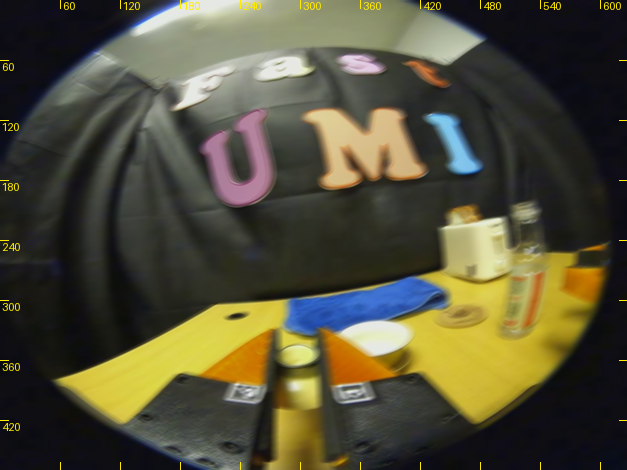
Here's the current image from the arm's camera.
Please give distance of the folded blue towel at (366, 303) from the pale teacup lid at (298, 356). 31.2 cm
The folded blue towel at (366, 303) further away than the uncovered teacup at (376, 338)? Yes
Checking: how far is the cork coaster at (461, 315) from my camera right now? 26.5 cm
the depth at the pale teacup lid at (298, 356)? 10.1 cm
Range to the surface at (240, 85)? 58.3 cm
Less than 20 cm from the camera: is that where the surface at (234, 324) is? No
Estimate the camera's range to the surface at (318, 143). 57.1 cm
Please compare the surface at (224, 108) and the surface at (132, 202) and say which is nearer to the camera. The surface at (132, 202)
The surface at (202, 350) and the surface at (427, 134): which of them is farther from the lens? The surface at (427, 134)
